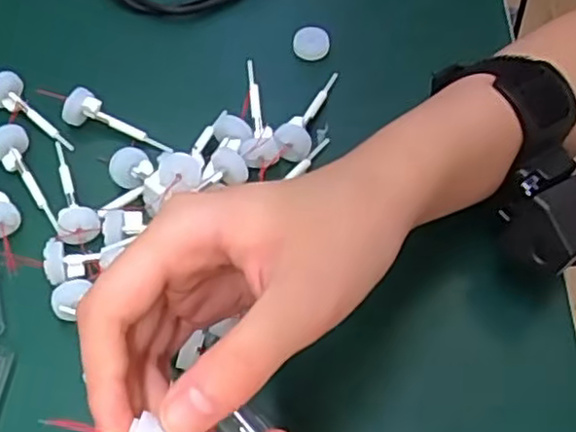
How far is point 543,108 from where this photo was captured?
0.301m

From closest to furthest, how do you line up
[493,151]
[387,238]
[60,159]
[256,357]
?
[256,357], [387,238], [493,151], [60,159]

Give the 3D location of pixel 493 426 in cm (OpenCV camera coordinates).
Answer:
(8.7, 8.9, 29.6)

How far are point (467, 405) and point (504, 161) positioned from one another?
0.348 ft

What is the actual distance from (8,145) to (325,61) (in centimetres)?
18.8

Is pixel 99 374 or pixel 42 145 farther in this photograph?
pixel 42 145

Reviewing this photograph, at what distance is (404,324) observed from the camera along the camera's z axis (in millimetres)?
306

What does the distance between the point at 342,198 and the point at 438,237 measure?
98 millimetres

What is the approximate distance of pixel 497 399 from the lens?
300 millimetres

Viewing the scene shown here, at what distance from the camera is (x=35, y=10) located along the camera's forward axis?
0.483 meters

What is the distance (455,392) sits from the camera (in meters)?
0.300

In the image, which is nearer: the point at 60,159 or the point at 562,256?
the point at 562,256

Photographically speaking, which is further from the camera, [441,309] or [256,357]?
[441,309]

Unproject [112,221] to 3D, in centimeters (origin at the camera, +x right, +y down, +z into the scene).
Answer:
(-8.6, 0.3, 32.9)

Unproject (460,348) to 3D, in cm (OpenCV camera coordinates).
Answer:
(7.5, 5.8, 30.6)

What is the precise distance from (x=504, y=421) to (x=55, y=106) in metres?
0.277

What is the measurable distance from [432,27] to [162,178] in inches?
8.22

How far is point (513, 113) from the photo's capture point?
29.5 centimetres

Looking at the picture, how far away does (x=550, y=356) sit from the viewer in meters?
0.306

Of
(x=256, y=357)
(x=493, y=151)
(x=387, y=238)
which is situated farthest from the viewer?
(x=493, y=151)

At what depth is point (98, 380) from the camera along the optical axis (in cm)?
19.9

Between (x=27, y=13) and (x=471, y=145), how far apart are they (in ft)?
1.161

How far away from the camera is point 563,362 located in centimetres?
30.6
